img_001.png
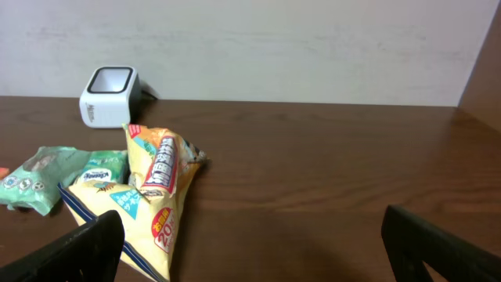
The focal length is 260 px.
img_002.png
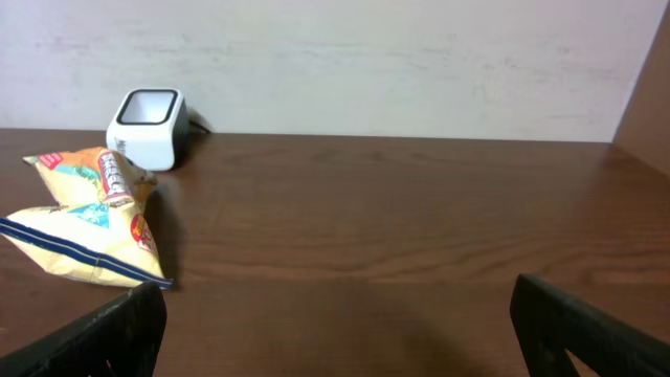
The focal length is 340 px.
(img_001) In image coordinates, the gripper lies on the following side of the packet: right.
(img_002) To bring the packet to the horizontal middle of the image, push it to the right.
